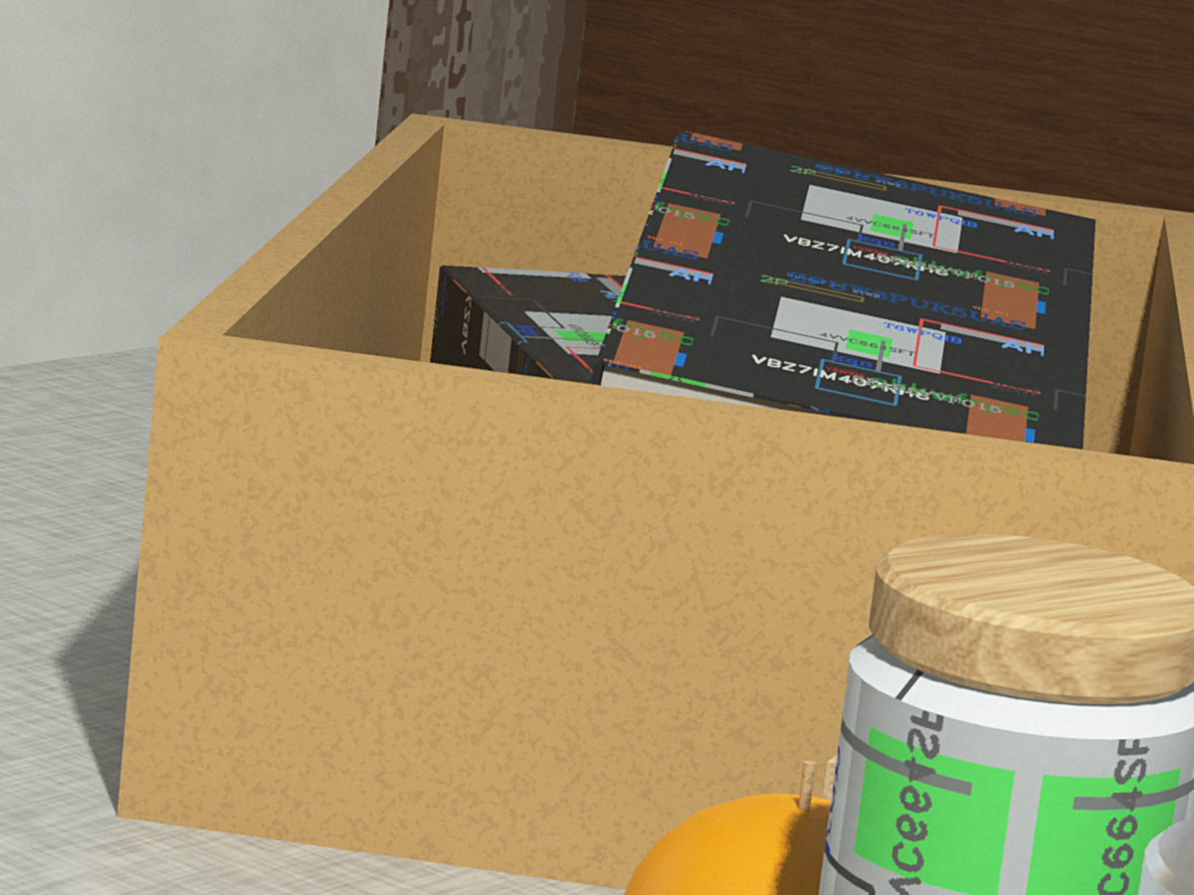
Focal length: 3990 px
Depth estimate for the book at (x=855, y=297), please. Approximately 1097 millimetres.
Work out how far pixel (x=1145, y=883) is from the camera's viewpoint. Approximately 682 millimetres.
distance from pixel (x=572, y=374) to the book at (x=855, y=297)? Approximately 80 millimetres.
Next, the distance between pixel (x=1175, y=638) and pixel (x=616, y=433). Approximately 245 millimetres.
What's the camera depth reading for pixel (x=572, y=374)? Approximately 1096 millimetres.
